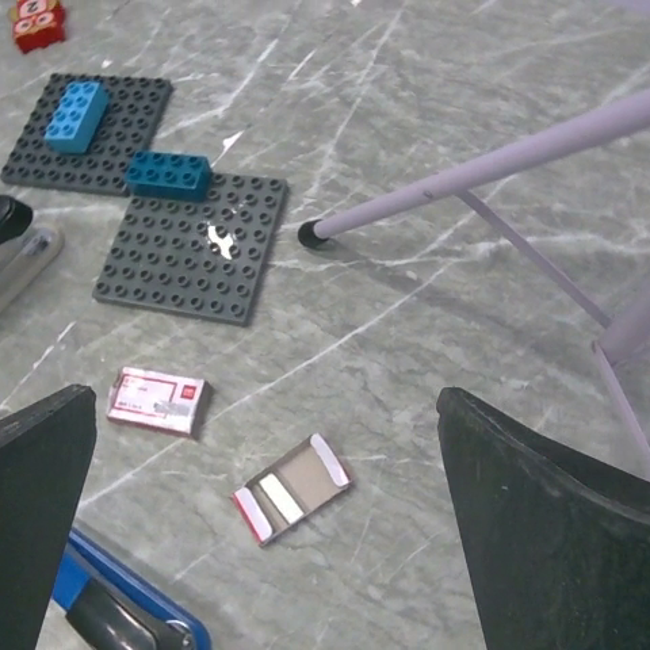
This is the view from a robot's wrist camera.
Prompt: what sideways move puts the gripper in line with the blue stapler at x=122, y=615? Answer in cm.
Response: 8.2 cm to the left

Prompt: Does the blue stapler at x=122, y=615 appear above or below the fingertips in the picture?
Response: Below

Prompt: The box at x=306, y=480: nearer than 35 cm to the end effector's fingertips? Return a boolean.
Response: True

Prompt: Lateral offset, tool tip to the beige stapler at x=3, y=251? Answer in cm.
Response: 21.5 cm to the left

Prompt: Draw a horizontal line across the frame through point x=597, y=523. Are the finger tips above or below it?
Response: Above

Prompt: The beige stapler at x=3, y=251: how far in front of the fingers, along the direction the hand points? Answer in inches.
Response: About 9.9 in

